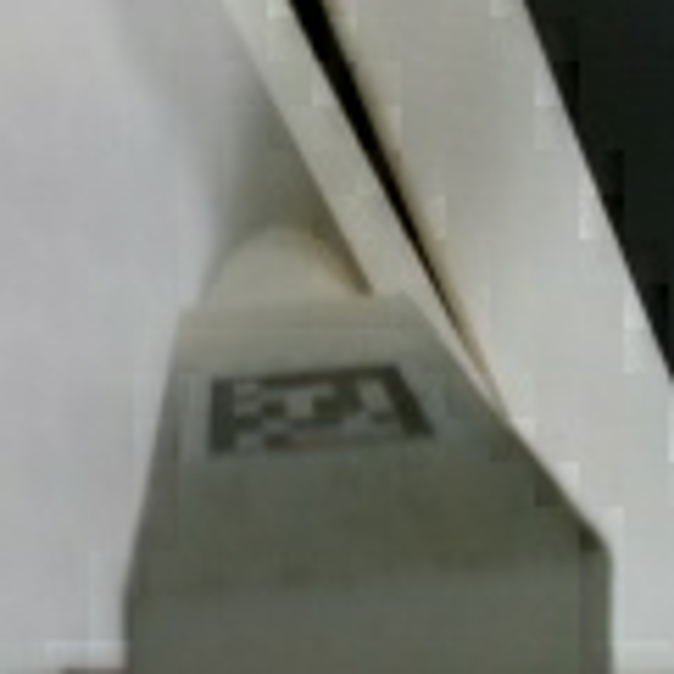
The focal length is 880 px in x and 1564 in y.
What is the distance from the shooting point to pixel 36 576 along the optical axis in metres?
0.15

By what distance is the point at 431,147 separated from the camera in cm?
12.1

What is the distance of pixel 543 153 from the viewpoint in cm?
12.3

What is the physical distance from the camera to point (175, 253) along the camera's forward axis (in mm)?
144

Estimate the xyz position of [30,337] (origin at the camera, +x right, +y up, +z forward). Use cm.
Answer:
(-5.1, 0.0, 14.3)

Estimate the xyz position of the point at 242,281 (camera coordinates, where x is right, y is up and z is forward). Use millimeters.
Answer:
(-15, 5, 140)

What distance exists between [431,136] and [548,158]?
16mm

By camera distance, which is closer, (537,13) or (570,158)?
(570,158)

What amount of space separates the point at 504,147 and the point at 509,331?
0.01 m

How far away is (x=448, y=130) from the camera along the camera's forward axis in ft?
0.40

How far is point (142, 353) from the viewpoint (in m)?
0.15

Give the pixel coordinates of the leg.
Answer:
[320, 409]

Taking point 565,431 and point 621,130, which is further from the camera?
point 621,130

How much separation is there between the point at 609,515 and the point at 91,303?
0.08 meters

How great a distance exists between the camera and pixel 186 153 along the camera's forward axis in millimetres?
143

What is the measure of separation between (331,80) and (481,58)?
0.85 inches

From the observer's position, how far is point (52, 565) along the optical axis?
14.8 centimetres
